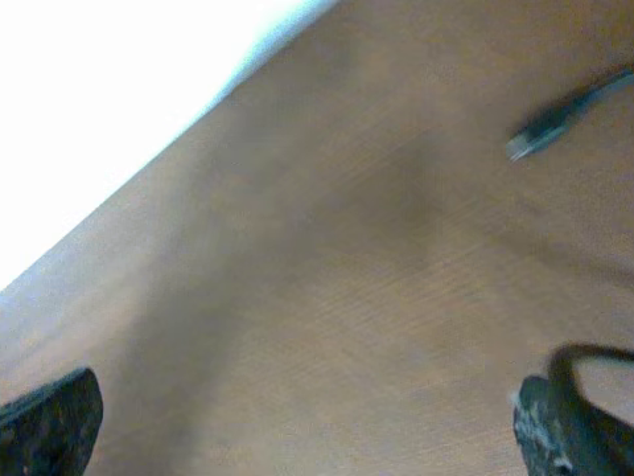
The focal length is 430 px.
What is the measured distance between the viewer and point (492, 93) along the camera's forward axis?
246 mm

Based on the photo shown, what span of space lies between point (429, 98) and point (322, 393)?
198 mm

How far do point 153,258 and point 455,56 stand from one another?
294mm

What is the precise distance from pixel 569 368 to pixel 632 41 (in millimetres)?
165

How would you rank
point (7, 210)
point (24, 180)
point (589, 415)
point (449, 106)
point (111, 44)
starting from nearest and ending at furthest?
point (589, 415), point (449, 106), point (111, 44), point (24, 180), point (7, 210)

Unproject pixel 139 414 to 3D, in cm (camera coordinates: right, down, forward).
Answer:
(-15.5, 15.4, 37.0)

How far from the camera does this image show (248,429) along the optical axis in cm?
30.5

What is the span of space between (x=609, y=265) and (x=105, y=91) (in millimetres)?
374

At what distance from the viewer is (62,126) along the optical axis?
0.368 meters

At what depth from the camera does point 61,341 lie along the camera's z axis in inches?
17.74

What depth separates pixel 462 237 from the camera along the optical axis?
0.244 m

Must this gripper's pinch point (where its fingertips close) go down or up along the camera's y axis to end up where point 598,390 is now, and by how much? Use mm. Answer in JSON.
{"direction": "down", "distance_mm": 37}

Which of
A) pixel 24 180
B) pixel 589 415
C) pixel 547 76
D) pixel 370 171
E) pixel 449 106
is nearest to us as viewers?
pixel 589 415

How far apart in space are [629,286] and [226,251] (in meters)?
0.259

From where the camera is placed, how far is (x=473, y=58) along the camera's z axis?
0.254 metres

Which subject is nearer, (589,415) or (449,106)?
(589,415)

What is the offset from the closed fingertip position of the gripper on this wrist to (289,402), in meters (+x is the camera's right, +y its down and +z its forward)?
(-0.017, 0.077, 0.195)

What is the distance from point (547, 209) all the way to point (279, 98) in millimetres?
207

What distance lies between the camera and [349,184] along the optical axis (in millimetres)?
288

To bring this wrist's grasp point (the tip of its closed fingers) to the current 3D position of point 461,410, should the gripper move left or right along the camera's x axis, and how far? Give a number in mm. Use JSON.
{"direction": "right", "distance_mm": 80}

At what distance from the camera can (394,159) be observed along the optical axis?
27.3cm

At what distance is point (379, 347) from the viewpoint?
0.261 m

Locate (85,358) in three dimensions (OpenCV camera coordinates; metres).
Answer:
(-0.231, 0.121, 0.423)

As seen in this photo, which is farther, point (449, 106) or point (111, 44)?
point (111, 44)

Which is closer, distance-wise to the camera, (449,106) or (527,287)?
(527,287)

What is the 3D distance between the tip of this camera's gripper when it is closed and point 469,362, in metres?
0.165

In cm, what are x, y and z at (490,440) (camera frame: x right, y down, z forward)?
(9.0, 10.5, 22.3)
